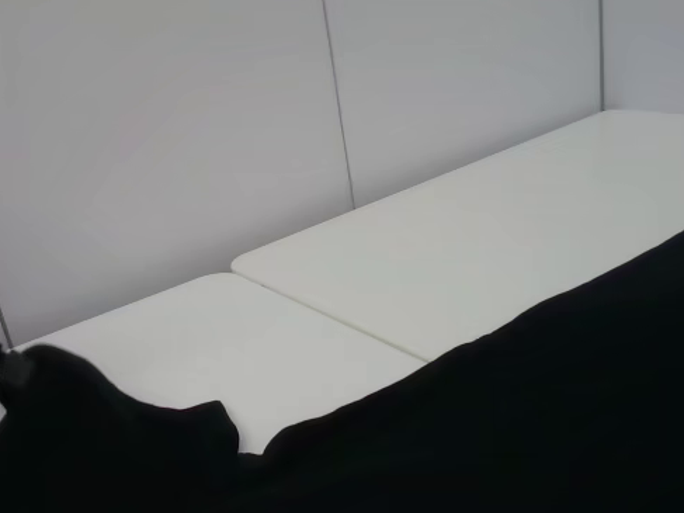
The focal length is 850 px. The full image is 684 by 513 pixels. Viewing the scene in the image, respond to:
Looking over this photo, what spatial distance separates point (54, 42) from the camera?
0.73 meters

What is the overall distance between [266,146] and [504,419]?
1.464 feet

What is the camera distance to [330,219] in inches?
36.60

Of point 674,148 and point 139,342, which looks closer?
point 139,342

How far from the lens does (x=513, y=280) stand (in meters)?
0.69

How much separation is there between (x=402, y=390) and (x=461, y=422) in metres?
0.06

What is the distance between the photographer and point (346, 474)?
48.1cm

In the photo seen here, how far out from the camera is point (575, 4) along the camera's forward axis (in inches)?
40.79

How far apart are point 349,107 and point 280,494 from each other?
1.722 ft

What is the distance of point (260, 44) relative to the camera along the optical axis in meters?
0.83

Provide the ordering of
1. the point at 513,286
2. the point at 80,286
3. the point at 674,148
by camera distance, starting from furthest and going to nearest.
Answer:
the point at 674,148 → the point at 80,286 → the point at 513,286

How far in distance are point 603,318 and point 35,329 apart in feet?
1.63

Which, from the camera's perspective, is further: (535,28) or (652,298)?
(535,28)

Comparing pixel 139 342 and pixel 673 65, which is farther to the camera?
pixel 673 65

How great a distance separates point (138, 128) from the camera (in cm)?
78.7

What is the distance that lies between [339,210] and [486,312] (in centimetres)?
32.4

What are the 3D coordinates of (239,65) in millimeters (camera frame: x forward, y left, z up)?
(826, 99, 185)

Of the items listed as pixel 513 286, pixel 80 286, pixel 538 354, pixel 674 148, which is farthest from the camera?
pixel 674 148

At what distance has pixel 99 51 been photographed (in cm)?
75.0

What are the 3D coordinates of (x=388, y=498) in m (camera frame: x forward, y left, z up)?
(0.456, -0.025, -0.130)

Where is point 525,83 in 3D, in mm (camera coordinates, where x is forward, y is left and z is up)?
(1033, -218, 206)

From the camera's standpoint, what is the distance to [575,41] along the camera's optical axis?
105.2 cm

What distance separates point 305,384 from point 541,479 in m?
0.19
